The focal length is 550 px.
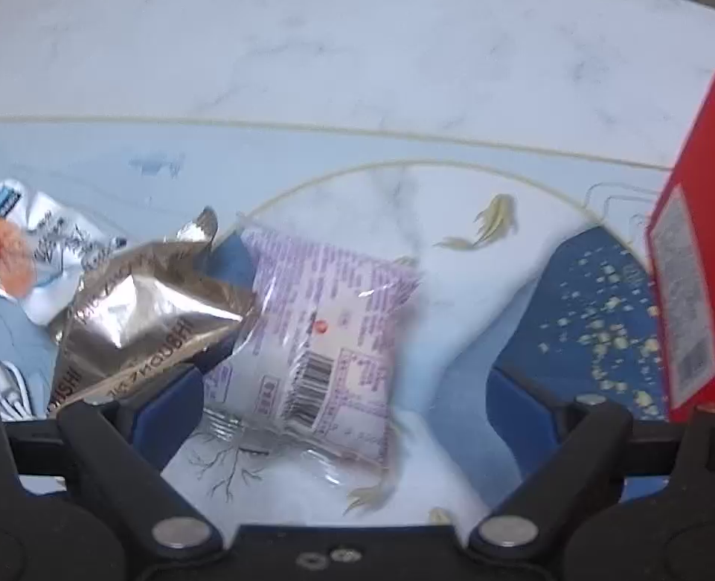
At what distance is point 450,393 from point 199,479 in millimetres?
107

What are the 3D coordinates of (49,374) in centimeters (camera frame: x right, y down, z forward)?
(-14.2, 4.1, 22.6)

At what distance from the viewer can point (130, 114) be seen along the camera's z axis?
0.333 meters

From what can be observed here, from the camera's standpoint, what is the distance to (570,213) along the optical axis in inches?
11.00

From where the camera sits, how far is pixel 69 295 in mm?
231

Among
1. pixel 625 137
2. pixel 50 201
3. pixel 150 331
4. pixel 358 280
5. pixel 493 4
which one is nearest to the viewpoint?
pixel 150 331

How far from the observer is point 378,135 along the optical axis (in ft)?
1.032

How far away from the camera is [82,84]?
1.176ft

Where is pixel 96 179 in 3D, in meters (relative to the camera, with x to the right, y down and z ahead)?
(-0.155, -0.064, 0.299)

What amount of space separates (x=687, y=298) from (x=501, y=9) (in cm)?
31.0

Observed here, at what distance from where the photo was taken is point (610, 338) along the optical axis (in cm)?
23.6

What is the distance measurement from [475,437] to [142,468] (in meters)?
0.165

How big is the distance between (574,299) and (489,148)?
0.108 m

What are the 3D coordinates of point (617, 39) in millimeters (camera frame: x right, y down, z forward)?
(217, -204, 388)

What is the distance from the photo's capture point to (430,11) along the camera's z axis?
0.401 meters

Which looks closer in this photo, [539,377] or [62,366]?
[62,366]

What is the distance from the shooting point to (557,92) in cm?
34.1

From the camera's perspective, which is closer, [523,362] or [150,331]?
[150,331]

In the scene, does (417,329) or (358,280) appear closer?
(358,280)

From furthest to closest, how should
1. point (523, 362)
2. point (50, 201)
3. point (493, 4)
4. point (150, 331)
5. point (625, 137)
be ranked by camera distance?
point (493, 4) → point (625, 137) → point (50, 201) → point (523, 362) → point (150, 331)

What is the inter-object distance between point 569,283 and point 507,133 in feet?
0.361

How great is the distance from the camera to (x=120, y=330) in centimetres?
18.8

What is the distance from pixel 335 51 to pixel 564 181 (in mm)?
187
